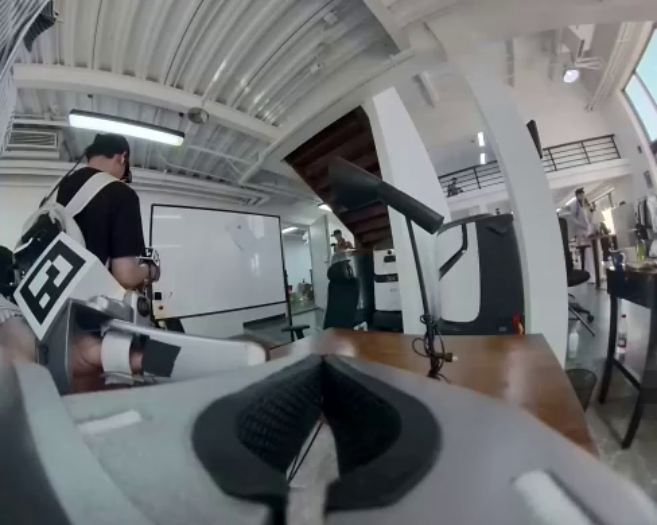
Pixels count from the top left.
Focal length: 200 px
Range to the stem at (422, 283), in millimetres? The camera is 398 mm from the stem at (422, 283).
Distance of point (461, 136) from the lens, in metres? Estimated at 5.222 m.
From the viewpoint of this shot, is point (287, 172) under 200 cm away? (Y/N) N
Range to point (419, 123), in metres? 5.337 m.
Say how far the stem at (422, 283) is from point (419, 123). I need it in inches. They're about 282.2 in apart.
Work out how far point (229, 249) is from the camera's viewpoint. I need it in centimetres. That's 165.8 cm.
